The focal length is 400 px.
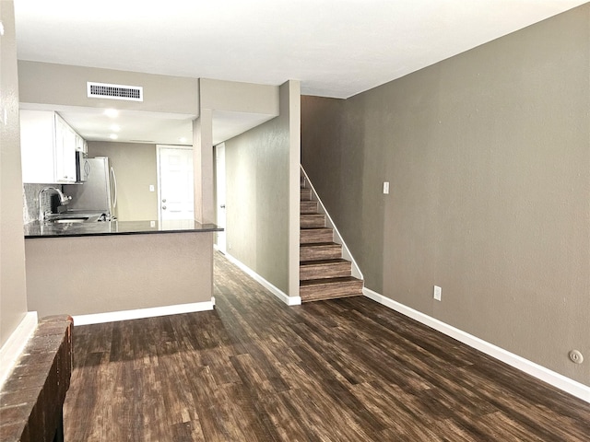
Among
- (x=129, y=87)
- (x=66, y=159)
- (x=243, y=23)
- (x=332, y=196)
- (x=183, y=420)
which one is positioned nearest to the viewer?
(x=183, y=420)

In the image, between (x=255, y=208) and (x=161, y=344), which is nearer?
(x=161, y=344)

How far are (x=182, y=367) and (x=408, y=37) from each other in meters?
2.91

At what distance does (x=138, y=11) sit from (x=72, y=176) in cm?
289

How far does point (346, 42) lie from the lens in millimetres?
3045

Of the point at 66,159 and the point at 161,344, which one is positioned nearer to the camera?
the point at 161,344

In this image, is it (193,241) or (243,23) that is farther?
(193,241)

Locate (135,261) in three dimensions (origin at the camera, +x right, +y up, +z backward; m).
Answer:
(-1.56, -0.39, -3.93)

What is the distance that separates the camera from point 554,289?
2631 mm

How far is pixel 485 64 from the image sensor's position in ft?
10.1

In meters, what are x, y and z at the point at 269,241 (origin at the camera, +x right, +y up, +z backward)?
(-0.31, -0.26, -4.97)

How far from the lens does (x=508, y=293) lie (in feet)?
9.66

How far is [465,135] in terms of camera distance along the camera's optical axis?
129 inches

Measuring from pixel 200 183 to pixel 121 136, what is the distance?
115 inches

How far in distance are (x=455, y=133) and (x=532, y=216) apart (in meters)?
0.97

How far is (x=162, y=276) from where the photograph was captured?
13.3 feet

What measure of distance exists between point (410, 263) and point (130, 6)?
313 centimetres

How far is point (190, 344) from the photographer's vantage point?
329cm

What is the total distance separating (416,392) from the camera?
2.54m

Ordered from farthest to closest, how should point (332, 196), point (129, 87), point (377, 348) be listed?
point (332, 196)
point (129, 87)
point (377, 348)

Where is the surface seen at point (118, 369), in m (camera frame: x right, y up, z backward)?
(-1.25, -1.06, -2.84)

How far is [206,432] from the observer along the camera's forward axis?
6.97ft

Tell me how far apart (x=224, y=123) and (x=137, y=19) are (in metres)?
2.42
